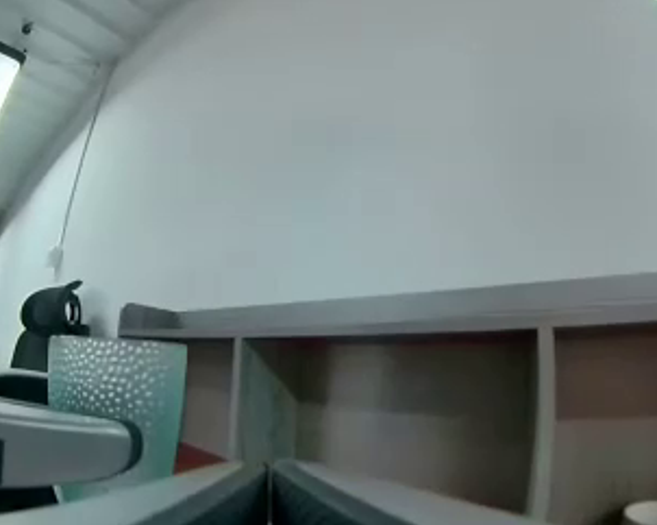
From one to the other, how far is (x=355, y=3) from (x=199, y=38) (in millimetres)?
644

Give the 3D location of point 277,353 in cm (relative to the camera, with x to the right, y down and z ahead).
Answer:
(-6.5, 12.0, 41.5)

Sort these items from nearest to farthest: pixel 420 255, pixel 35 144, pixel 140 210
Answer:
1. pixel 420 255
2. pixel 140 210
3. pixel 35 144

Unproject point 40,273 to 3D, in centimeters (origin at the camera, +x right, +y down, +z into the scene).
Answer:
(-143.3, 2.2, 126.1)

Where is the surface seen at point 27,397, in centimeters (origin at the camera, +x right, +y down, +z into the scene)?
(-17.8, 7.9, 13.5)

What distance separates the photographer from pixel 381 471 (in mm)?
371

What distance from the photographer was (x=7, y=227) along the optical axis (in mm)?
2345

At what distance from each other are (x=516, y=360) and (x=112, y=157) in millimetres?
1358

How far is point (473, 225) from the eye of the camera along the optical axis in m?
0.413

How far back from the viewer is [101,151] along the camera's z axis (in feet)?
3.819

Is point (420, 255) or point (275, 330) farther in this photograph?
point (420, 255)

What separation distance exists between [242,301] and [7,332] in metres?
2.130

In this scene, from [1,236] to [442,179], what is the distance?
13.918 feet

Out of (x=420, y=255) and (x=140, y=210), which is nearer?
(x=420, y=255)

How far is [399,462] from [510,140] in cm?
43.4

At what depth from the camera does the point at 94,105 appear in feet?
4.839

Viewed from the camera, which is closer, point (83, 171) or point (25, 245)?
point (83, 171)

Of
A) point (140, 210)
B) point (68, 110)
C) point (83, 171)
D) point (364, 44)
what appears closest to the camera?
point (364, 44)

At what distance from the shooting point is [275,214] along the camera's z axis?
574 millimetres

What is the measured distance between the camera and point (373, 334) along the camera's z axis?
29.8 centimetres

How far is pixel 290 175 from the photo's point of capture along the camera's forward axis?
58.4 centimetres

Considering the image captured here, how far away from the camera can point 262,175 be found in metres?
0.620

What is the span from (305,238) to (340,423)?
0.933 feet
